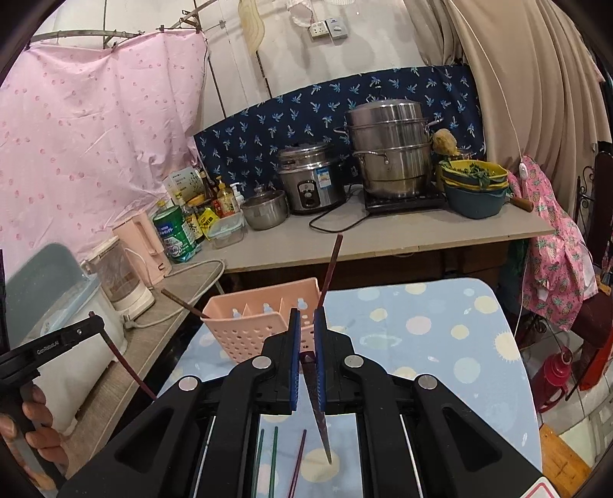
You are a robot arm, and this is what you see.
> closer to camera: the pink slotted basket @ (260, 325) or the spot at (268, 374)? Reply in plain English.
For the pink slotted basket @ (260, 325) versus the spot at (268, 374), closer to the camera is the spot at (268, 374).
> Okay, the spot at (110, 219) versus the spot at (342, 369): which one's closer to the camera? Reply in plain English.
Of the spot at (110, 219) and the spot at (342, 369), the lower depth value goes to the spot at (342, 369).
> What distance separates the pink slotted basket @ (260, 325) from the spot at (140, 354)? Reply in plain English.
Going straight from the pink slotted basket @ (260, 325) to the spot at (140, 354) covers 346mm.
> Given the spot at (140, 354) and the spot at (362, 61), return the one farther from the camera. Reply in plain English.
Between the spot at (140, 354) and the spot at (362, 61), the object deeper in the scene is the spot at (362, 61).
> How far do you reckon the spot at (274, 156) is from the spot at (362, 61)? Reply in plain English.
The segment joining the spot at (274, 156) and the spot at (362, 61) has a length of 685mm.
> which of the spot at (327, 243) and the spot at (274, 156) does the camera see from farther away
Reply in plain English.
Looking at the spot at (327, 243) and the spot at (274, 156), the one further back is the spot at (274, 156).
